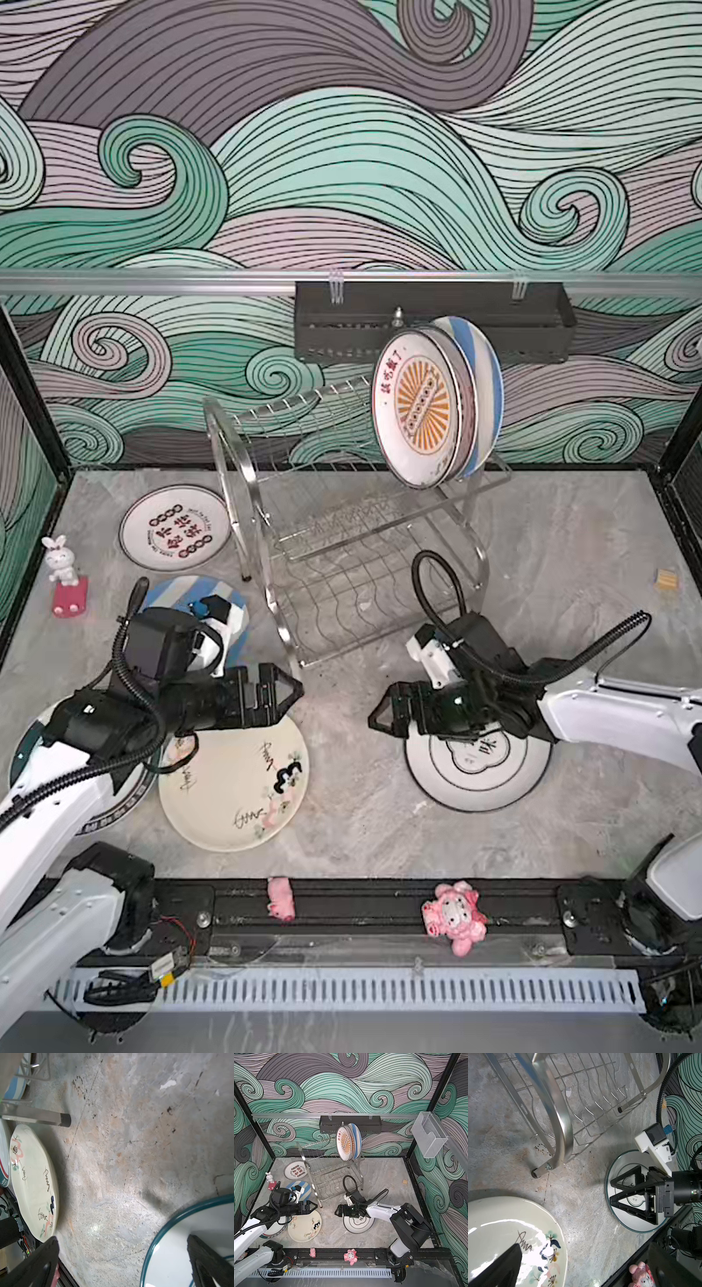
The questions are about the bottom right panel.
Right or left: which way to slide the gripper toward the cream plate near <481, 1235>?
left
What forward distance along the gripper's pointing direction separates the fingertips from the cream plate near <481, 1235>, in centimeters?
5.7 cm
